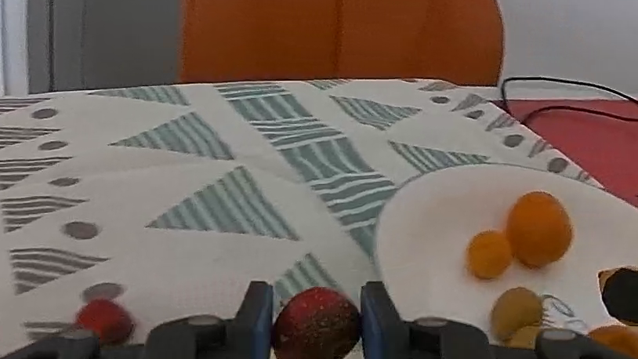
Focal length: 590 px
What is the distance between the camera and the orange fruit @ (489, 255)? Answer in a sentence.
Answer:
The camera depth at the orange fruit @ (489, 255) is 28.7 centimetres.
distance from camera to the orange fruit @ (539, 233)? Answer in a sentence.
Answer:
The distance between the lens and the orange fruit @ (539, 233) is 29.7 centimetres.
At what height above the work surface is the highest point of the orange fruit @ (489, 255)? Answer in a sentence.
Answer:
Measured up from the work surface, the highest point of the orange fruit @ (489, 255) is at 2.6 centimetres.
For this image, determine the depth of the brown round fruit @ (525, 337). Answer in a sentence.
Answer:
Along the camera's viewing axis, the brown round fruit @ (525, 337) is 23.3 centimetres out.
